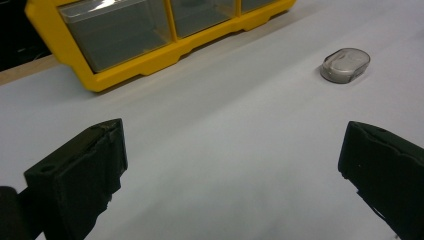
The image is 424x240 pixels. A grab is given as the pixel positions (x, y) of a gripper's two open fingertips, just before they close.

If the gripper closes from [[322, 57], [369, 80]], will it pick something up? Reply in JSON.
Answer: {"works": true}

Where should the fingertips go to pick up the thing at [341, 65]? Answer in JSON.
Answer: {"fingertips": [[323, 58], [366, 80]]}

